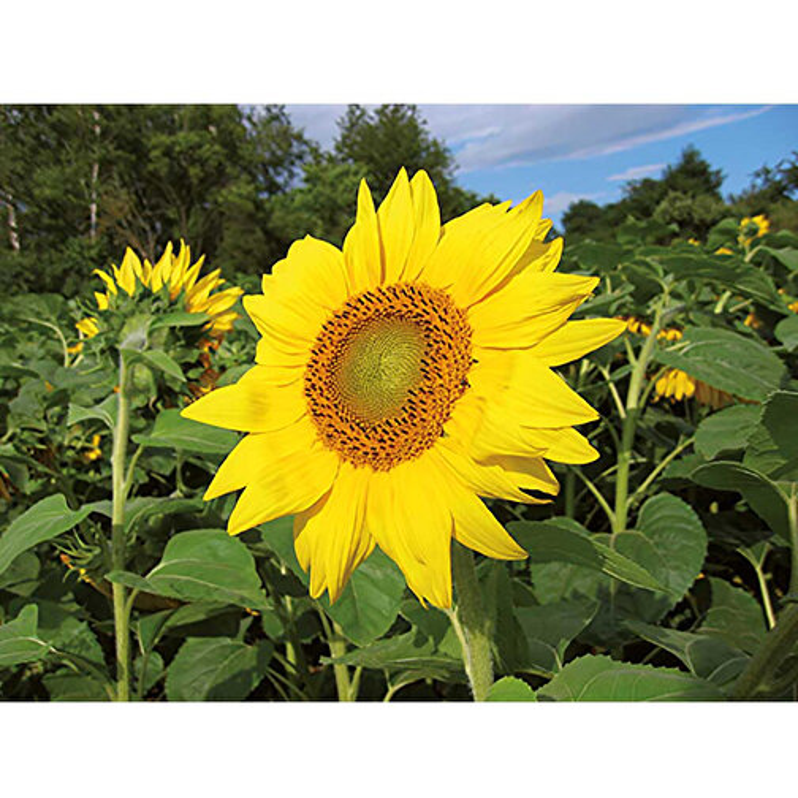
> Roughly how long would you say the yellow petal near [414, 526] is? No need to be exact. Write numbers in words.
Eight centimetres.
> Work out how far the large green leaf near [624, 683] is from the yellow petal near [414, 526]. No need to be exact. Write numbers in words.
Seventeen centimetres.
